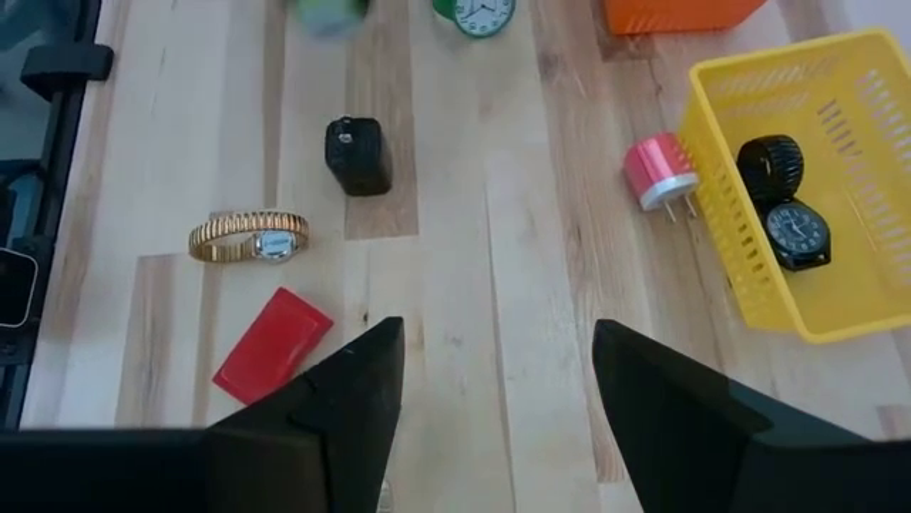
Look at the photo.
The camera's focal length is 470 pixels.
Operator: To help someone find the black charger seen at (356, 154), should I tell them to look left of the pink charger seen at (658, 174) in the image?
Robot: Yes
Operator: If the image were displayed upside down on a monitor, which of the black charger seen at (356, 154) or the red block seen at (271, 346) would a viewer see further up the screen?
Robot: The red block
Operator: If y counts upward from the bottom of the image, does max(y of the red block seen at (271, 346), y of the pink charger seen at (658, 174)) equal the y of the red block seen at (271, 346)?
Robot: No
Operator: Tap the black charger seen at (356, 154) on its left side, camera view. Does the black charger seen at (356, 154) end up farther or closer, relative to the pink charger seen at (658, 174)?
Robot: Closer
